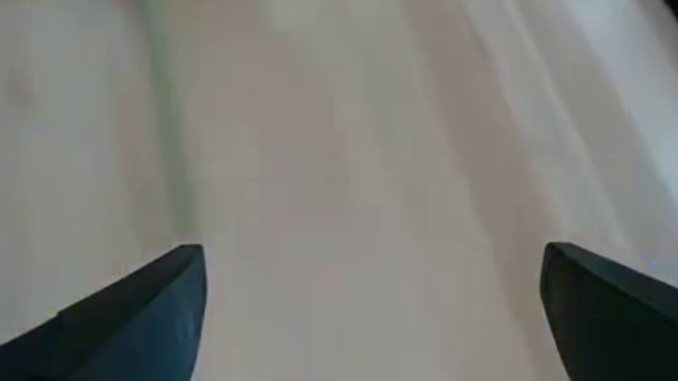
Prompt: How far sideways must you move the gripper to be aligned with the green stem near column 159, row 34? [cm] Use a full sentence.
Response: Relative to the jaws, the side-to-side position of the green stem near column 159, row 34 is 10.1 centimetres left.

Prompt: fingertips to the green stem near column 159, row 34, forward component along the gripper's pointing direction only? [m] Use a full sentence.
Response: Measured along the approach axis, the fingertips are short of the green stem near column 159, row 34 by 0.248 metres.

